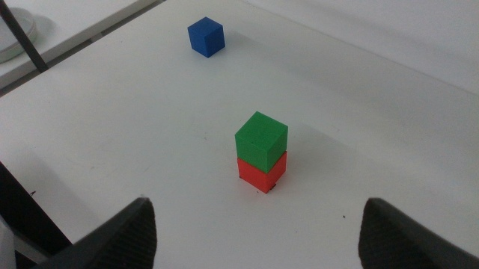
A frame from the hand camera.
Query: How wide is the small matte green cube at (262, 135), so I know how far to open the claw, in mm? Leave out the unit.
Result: 67
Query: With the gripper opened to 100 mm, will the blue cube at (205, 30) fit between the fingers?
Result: Yep.
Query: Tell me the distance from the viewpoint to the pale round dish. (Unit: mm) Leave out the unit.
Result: 710
